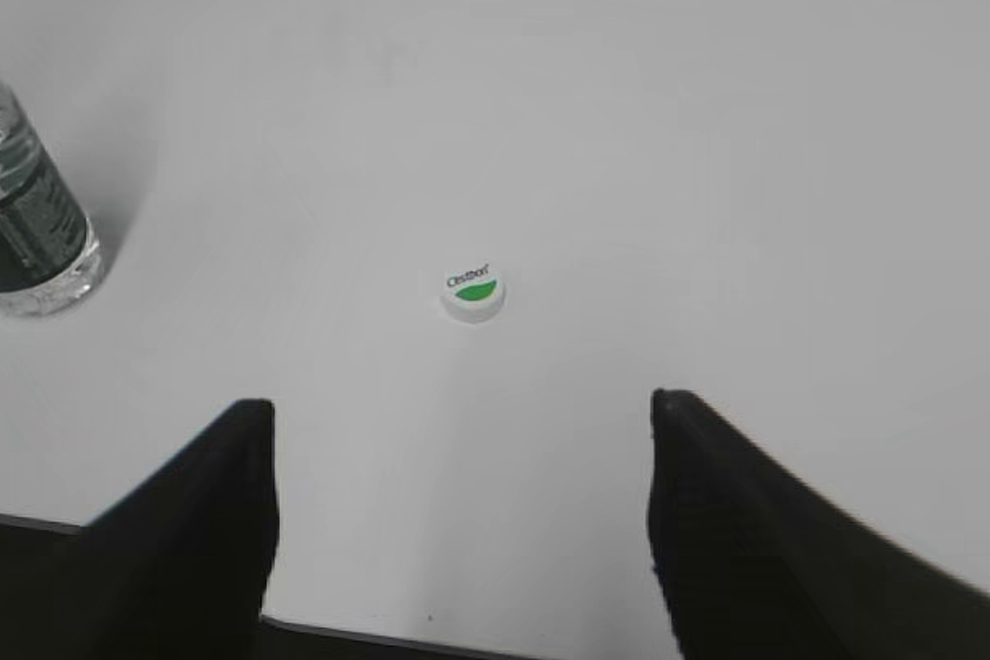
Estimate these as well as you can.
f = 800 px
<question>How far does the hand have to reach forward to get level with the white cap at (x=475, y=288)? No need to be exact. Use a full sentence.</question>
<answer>The axial distance from the jaws to the white cap at (x=475, y=288) is 24 cm.</answer>
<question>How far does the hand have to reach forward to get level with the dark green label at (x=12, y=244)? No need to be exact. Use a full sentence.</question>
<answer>The axial distance from the jaws to the dark green label at (x=12, y=244) is 21 cm.</answer>
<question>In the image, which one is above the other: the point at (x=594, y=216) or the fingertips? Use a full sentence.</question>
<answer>The point at (x=594, y=216) appears above the fingertips in the image.</answer>
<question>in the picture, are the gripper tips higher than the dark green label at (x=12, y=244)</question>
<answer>No.</answer>
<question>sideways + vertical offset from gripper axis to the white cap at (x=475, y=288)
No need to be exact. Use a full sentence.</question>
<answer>Move the gripper 1 cm to the right and 8 cm down.</answer>
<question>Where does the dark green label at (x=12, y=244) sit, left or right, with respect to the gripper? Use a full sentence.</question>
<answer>To grasp the dark green label at (x=12, y=244), the jaws have to slide left.</answer>
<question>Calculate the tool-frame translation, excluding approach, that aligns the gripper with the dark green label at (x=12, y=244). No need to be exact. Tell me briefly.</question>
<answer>You'd move 18 cm to the left and 4 cm down.</answer>
